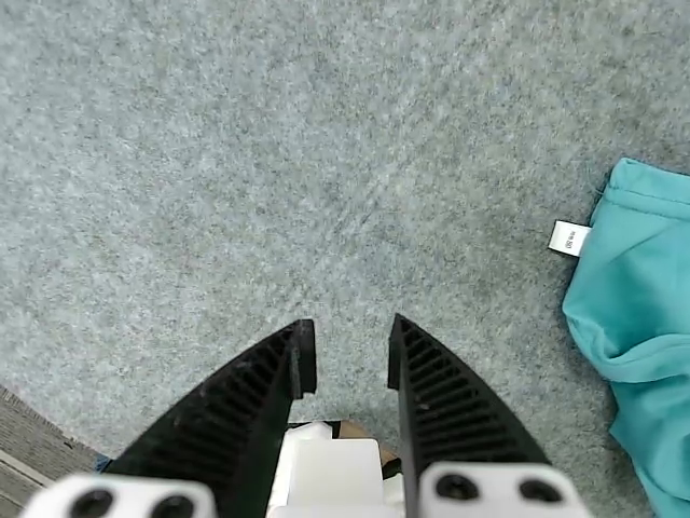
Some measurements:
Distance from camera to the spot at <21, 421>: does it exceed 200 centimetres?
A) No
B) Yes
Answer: A
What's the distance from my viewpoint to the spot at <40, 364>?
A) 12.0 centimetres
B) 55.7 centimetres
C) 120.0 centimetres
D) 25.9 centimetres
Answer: D
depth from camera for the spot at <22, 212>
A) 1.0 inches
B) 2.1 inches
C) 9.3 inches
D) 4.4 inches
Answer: C
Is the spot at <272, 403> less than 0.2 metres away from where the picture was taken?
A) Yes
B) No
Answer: A
